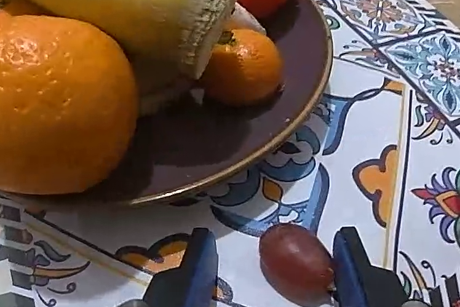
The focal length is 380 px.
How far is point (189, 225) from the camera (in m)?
0.134
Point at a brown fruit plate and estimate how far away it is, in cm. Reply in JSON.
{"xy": [306, 91], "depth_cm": 15.2}
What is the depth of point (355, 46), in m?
0.219
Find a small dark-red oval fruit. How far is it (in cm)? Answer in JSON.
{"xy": [297, 261], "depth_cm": 11.4}
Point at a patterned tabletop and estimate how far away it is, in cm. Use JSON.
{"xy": [429, 91], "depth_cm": 20.0}
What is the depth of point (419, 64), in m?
0.215
